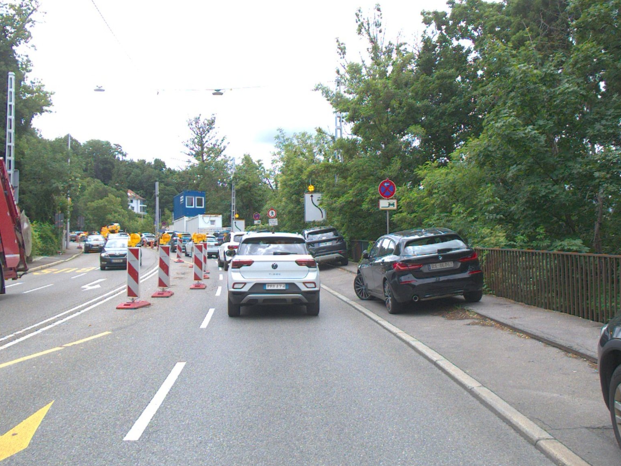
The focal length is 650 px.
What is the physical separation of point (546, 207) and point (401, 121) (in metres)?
14.7

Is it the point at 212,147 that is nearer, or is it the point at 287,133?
the point at 287,133

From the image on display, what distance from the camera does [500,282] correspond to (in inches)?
531

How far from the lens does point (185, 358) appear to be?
820cm

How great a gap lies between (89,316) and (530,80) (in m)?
11.6

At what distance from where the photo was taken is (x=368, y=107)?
29.5 m

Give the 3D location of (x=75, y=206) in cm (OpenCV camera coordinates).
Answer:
(-1977, -208, 5480)

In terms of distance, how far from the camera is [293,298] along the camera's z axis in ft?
37.9

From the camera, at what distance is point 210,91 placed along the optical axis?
33.6m

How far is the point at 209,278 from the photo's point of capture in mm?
23443

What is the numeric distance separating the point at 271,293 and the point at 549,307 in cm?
473

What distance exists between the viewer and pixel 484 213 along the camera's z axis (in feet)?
59.0

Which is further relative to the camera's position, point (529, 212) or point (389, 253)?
point (529, 212)

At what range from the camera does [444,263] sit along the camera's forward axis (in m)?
11.9

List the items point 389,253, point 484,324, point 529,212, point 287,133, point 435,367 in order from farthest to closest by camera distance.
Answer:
point 287,133 → point 529,212 → point 389,253 → point 484,324 → point 435,367

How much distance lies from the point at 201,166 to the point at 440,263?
66.1 metres

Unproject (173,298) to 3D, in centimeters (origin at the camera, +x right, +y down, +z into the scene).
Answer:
(-344, 156, 1638)

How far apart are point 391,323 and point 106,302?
25.1 feet

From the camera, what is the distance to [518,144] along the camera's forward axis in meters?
14.8

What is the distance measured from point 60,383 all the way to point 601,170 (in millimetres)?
12631

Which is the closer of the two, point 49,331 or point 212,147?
point 49,331

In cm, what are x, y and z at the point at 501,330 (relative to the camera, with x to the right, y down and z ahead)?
(278, 135, 954)

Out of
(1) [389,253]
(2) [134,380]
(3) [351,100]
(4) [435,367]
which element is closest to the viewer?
(2) [134,380]
